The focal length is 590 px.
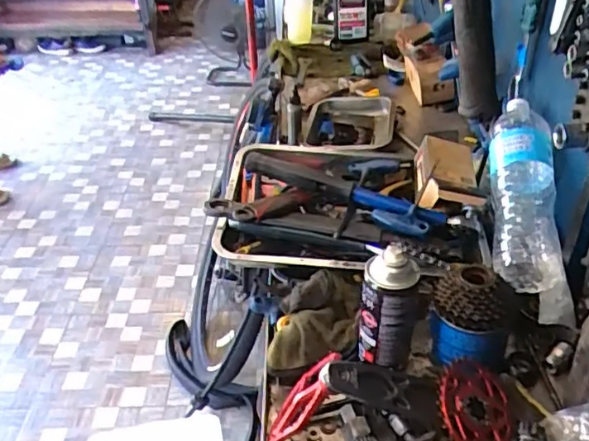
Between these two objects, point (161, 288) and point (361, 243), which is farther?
point (161, 288)

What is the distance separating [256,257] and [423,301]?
0.802 ft

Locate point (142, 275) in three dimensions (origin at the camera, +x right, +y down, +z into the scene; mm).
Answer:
(-595, 216, 2343)

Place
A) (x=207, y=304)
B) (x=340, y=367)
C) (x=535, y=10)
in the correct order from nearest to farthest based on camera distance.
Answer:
(x=340, y=367) → (x=535, y=10) → (x=207, y=304)

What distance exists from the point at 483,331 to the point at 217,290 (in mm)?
1497

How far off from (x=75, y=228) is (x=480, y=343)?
217.7 cm

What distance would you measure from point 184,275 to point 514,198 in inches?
64.29

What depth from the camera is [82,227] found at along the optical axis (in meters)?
2.55

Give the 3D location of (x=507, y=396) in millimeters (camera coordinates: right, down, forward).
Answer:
(257, 213, 707)

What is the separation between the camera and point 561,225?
837mm

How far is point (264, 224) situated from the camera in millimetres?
855

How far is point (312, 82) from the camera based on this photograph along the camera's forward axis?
164.2 cm

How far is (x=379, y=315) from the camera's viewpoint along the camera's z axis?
69.6 centimetres

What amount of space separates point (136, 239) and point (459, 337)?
1.97 meters

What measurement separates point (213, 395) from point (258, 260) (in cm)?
107.7

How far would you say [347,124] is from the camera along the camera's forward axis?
142.5cm

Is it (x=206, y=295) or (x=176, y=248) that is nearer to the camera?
(x=206, y=295)

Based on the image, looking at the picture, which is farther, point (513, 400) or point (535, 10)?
point (535, 10)

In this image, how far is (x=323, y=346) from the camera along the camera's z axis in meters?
0.74

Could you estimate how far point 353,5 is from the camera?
5.979ft

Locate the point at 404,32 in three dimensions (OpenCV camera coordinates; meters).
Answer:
(0.300, -0.515, 1.612)

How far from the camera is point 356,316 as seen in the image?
79.2cm

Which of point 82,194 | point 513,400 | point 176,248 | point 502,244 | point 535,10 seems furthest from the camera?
point 82,194
